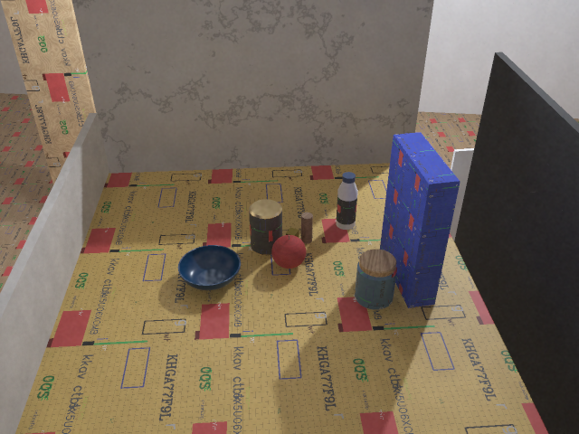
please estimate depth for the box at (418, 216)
~105 cm
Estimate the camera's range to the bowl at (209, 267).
~126 cm
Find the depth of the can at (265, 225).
~125 cm
